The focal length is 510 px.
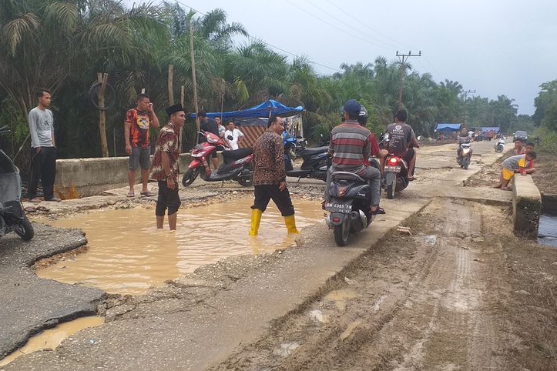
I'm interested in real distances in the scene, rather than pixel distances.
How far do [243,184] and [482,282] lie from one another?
6.43 metres

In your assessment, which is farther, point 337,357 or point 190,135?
point 190,135

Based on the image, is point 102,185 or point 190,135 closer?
point 102,185

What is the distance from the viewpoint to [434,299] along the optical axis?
4121 millimetres

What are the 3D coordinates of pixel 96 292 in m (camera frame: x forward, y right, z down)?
(3.85, -1.38, 0.81)

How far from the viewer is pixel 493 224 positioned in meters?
7.34

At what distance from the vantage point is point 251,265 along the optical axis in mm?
4714

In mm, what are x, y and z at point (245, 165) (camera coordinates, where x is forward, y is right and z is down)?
(10277, -669, -397)

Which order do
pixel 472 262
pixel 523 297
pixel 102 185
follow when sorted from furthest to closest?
pixel 102 185 > pixel 472 262 > pixel 523 297

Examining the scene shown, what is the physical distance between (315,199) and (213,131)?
3.80 meters

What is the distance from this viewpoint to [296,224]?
7.38 m

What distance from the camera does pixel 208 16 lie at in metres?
23.3

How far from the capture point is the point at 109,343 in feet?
9.83

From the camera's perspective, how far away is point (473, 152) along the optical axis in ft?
97.6

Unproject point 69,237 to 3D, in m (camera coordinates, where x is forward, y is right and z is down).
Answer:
(5.49, -2.25, 0.56)

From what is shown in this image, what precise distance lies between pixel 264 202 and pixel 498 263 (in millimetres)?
2654

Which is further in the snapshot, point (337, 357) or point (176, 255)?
point (176, 255)

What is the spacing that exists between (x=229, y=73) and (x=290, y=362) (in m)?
20.1

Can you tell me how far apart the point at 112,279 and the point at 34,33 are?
9.20 m

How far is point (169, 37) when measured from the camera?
15.1 m

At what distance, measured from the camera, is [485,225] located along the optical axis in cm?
731

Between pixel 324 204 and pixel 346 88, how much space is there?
27.6 metres

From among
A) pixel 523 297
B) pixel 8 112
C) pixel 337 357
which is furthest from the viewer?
pixel 8 112
